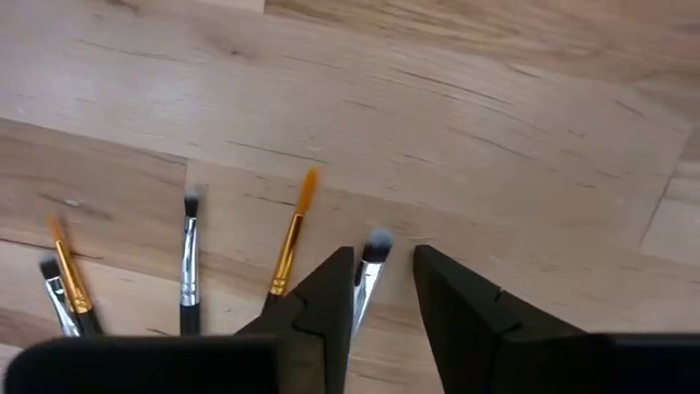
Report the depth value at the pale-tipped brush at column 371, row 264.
112 millimetres.
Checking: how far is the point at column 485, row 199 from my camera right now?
104 millimetres.
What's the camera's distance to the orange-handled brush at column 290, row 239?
112 millimetres.
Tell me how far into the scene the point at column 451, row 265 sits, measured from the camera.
89 millimetres.
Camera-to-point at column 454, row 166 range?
102 millimetres.
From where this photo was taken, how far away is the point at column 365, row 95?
98 millimetres.
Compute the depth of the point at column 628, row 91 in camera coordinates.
93 millimetres.
